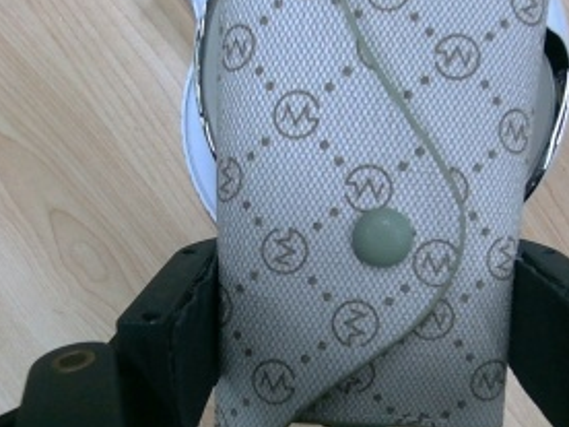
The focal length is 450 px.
Question: Can you estimate how wide the round snap button @ [382, 238] actually is? No need to be exact.
Answer: 1 centimeter

Question: What's the depth to the grey pouch @ [374, 199]?
[A] 32 centimeters
[B] 8 centimeters
[C] 16 centimeters
Answer: [B]

